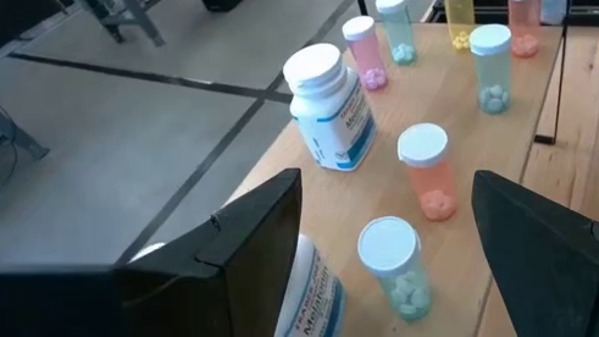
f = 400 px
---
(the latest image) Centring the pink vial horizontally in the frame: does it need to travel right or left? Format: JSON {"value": "left"}
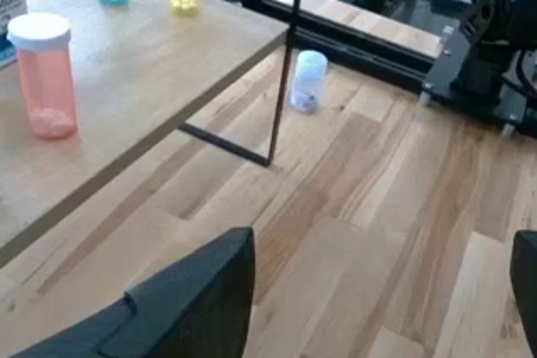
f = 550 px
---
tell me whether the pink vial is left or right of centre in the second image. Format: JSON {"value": "left"}
